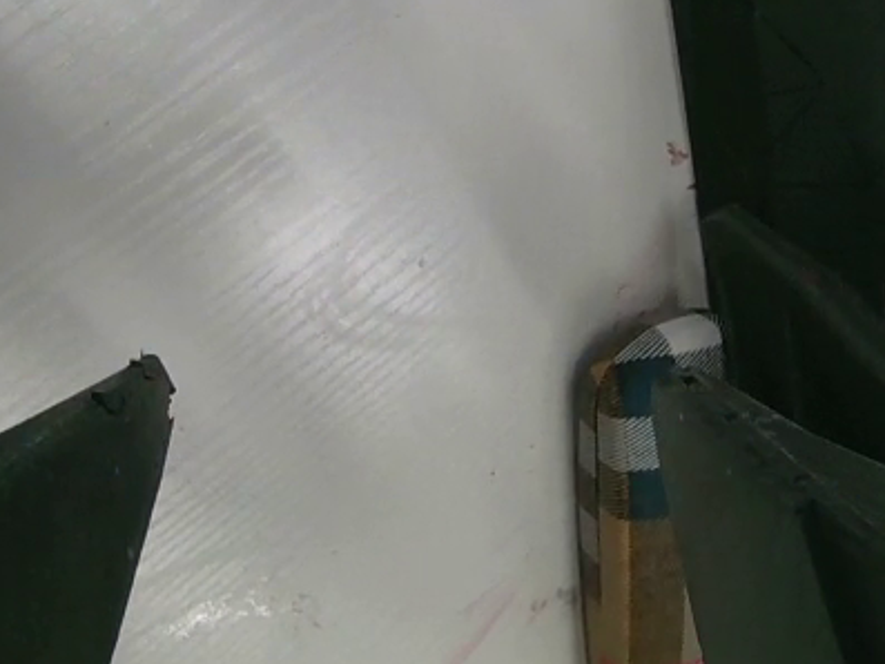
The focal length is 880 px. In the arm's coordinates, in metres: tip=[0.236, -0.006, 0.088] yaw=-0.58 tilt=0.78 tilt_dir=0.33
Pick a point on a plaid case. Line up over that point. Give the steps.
Plaid case: at (636, 625)
Going straight down, the gripper lands at: (260, 277)
Error right in the picture ~ 0.103 m
Error up in the picture ~ -0.123 m
Picture right, in the arm's axes = (cos(yaw), sin(yaw)) = (cos(-0.58), sin(-0.58)) = (0.836, -0.548)
Picture up, in the arm's axes = (-sin(yaw), cos(yaw)) = (0.548, 0.836)
Move = error right * picture right + error up * picture up = 0.103 * (0.836, -0.548) + (-0.123) * (0.548, 0.836) = (0.019, -0.159) m
Goal = tip + move = (0.236, -0.006) + (0.019, -0.159) = (0.255, -0.165) m
Length of the move = sqrt(0.019**2 + (-0.159)**2) = 0.160 m
Lined up before moving (within 0.02 m)? 0.160 >= 0.02, so no
